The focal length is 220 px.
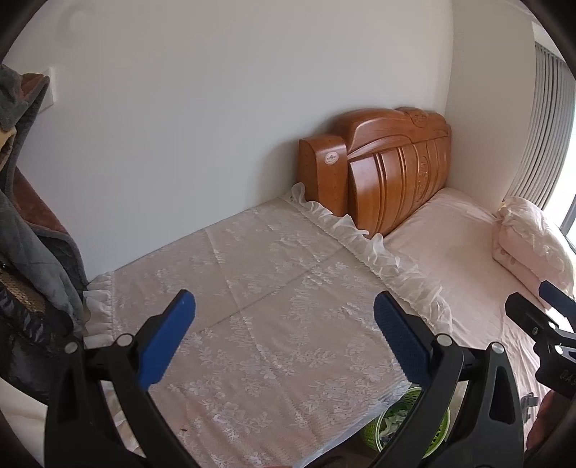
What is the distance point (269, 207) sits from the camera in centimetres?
66.3

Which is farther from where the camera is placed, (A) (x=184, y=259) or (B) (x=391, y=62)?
(B) (x=391, y=62)

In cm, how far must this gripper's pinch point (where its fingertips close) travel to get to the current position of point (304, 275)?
34.5

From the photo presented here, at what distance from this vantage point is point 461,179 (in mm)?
1315

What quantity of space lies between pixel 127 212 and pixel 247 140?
1.188 feet

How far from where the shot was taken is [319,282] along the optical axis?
0.454m

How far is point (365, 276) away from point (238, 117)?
487 mm

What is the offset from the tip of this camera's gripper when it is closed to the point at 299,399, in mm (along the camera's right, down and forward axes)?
(24, 224, 146)

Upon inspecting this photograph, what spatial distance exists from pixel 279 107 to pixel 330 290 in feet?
1.597

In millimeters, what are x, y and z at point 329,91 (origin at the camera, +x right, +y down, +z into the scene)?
(144, -456, 593)

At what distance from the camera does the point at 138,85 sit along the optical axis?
0.312 metres

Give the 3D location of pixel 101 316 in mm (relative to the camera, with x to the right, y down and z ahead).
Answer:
(-423, 188, 355)

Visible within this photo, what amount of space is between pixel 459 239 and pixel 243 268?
46.94 inches

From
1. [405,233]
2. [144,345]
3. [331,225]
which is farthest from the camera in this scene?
[405,233]

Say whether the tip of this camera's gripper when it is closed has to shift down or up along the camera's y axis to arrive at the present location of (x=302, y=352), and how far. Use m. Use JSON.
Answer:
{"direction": "down", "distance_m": 0.167}

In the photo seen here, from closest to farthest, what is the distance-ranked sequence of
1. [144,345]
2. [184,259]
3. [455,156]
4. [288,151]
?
[144,345] → [184,259] → [288,151] → [455,156]

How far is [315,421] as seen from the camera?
24.7cm

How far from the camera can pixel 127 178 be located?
0.408 meters

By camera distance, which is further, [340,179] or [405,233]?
[405,233]

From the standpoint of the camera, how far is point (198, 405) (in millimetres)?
259

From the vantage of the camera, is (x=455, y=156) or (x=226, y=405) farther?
(x=455, y=156)

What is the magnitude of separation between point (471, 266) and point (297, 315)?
1.026 metres

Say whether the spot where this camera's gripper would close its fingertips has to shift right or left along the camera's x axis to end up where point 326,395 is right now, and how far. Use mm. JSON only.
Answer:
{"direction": "right", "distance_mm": 67}

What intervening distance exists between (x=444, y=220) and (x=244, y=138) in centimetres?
122.3

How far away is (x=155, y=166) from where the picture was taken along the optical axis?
1.440 ft

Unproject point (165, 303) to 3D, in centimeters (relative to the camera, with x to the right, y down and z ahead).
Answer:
(-25.4, 14.7, 41.0)

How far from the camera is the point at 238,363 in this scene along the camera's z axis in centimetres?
32.5
